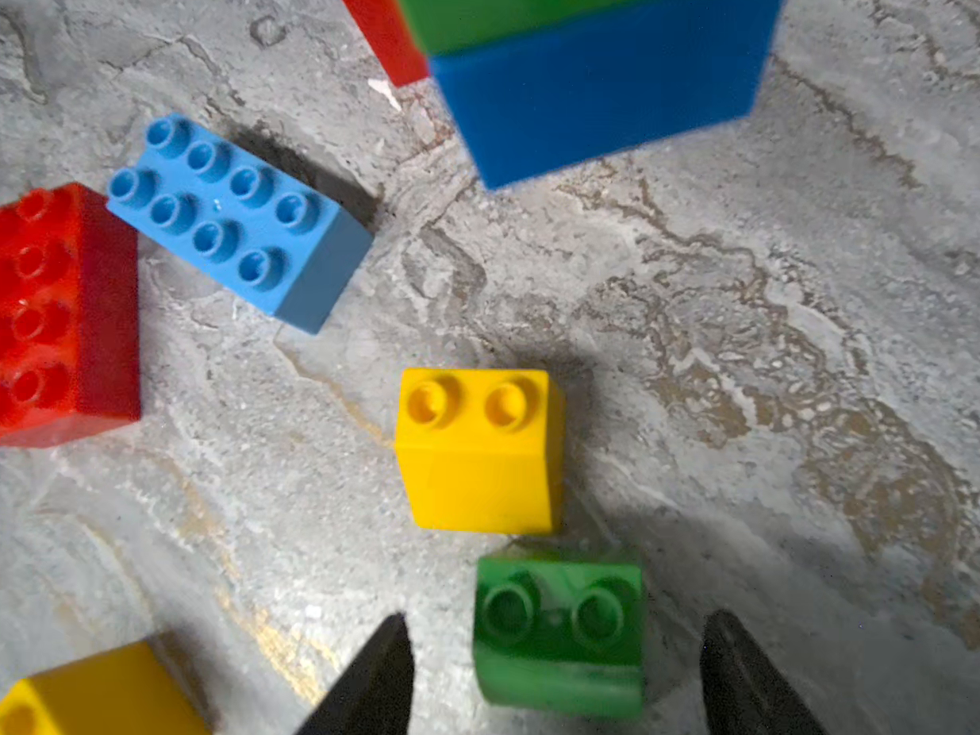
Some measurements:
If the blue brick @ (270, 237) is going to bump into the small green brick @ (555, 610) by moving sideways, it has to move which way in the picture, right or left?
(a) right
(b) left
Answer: a
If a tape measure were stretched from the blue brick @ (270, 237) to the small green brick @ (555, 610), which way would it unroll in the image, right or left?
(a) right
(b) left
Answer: a
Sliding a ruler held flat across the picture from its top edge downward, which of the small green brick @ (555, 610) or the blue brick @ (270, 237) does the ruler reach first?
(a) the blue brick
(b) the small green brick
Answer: a
